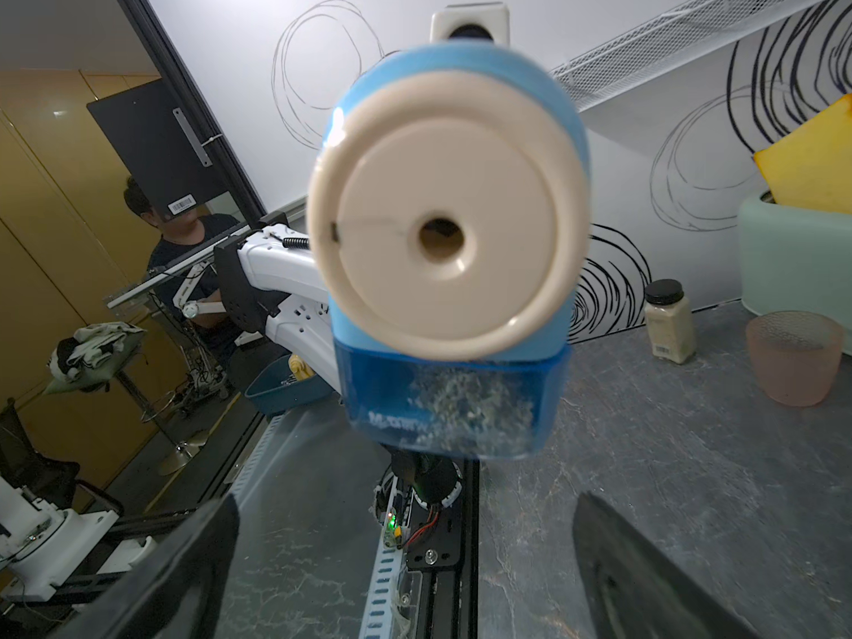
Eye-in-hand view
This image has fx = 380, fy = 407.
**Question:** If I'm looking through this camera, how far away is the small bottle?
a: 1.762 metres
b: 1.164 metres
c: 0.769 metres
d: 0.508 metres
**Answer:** d

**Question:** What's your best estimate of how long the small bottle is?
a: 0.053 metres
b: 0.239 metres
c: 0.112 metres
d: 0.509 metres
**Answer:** c

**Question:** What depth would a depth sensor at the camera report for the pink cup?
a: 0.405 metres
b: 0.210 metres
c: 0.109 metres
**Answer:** a

